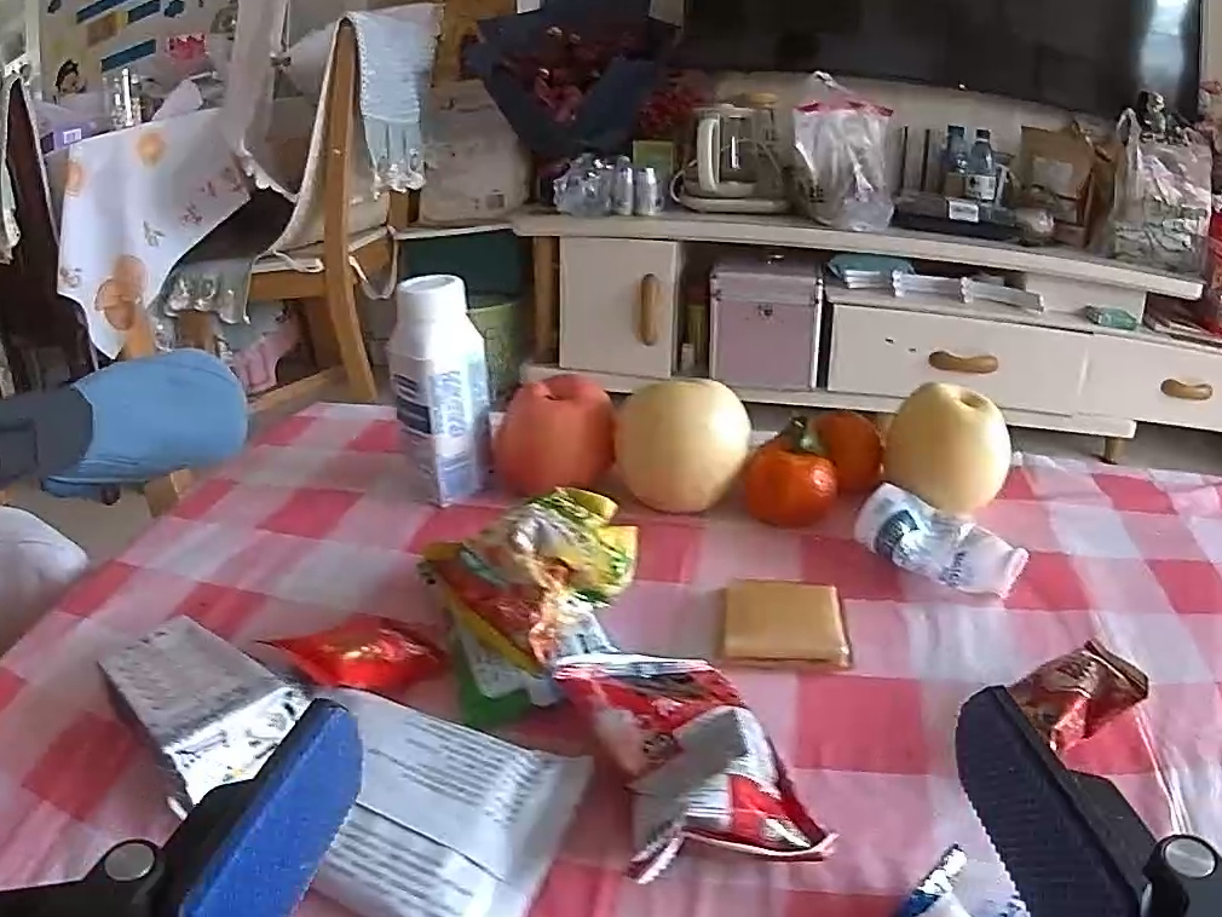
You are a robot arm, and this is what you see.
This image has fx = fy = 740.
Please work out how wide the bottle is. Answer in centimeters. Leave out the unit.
5.9

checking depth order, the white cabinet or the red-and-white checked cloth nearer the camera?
red-and-white checked cloth

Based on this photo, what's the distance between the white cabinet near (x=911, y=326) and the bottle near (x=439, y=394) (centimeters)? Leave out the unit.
117.5

